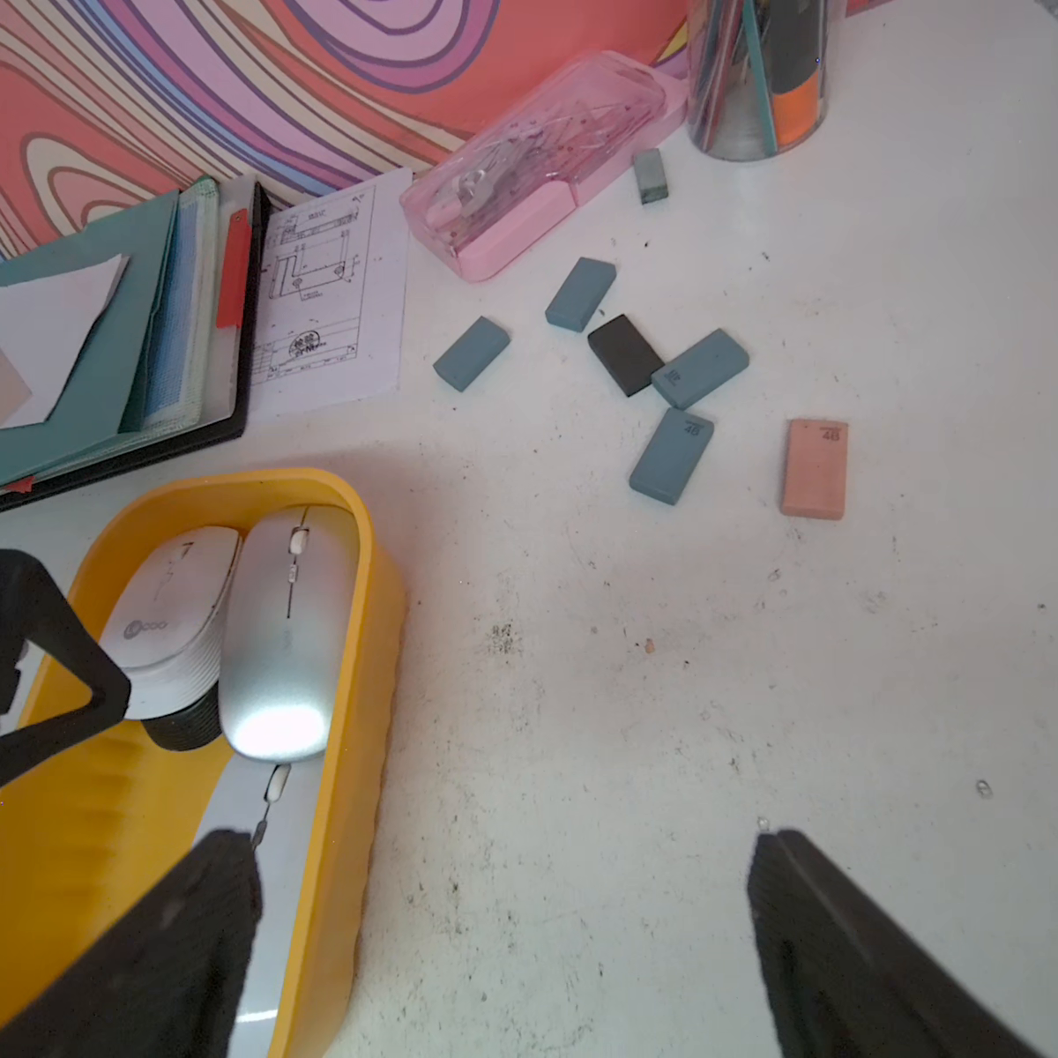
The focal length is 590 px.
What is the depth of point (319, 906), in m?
0.211
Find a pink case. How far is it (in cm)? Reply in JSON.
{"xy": [552, 152], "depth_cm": 42.3}
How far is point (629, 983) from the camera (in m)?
0.226
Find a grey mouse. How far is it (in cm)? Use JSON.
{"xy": [293, 582], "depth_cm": 26.9}
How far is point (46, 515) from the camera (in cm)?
42.6
